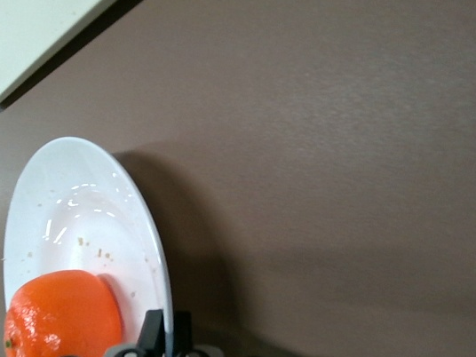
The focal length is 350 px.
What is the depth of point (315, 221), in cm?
13.3
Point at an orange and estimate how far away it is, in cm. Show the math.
Pixel: (64, 313)
Edge pixels: (4, 328), (119, 313)
Size in pixels = √((119 − 4)² + (328 − 313)²) = 116 px
Physical size ≈ 6.1 cm
Distance from the camera = focal length × physical size ÷ size in pixels = 350 × 6.1 ÷ 116 = 18.4 cm
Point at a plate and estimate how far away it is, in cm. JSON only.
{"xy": [80, 215], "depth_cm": 23.6}
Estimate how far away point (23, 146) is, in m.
0.345
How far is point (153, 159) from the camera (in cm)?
20.1
